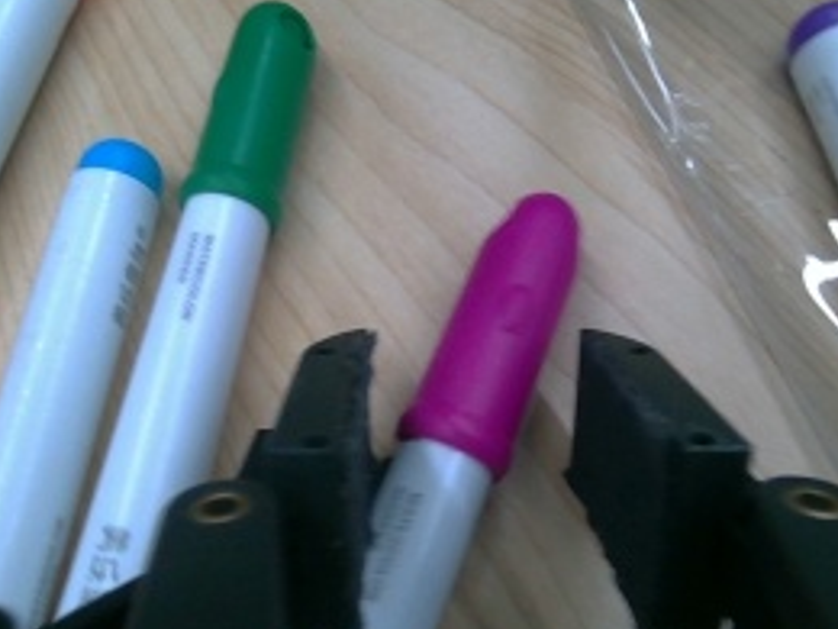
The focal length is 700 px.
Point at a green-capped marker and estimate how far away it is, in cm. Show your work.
Position in the image: (265, 75)
Endpoints: (214, 98), (302, 120)
Size in the image = √((302 - 214)² + (120 - 98)²) = 91 px
True size ≈ 1.5 cm
Distance from the camera = focal length · true size / size in the image = 700 · 1.5 / 91 = 11.5 cm
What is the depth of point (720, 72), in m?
0.143
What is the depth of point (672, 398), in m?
0.074
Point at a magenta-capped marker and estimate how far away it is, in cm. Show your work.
Position in the image: (465, 411)
Endpoints: (457, 307), (546, 346)
Size in the image = √((546 - 457)² + (346 - 307)²) = 97 px
True size ≈ 1.5 cm
Distance from the camera = focal length · true size / size in the image = 700 · 1.5 / 97 = 10.8 cm
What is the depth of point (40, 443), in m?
0.098
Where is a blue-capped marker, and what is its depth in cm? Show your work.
Position in the image: (14, 524)
Endpoints: (10, 366), (108, 399)
Size in the image = √((108 - 10)² + (399 - 366)²) = 103 px
True size ≈ 1.5 cm
Distance from the camera = focal length · true size / size in the image = 700 · 1.5 / 103 = 10.2 cm
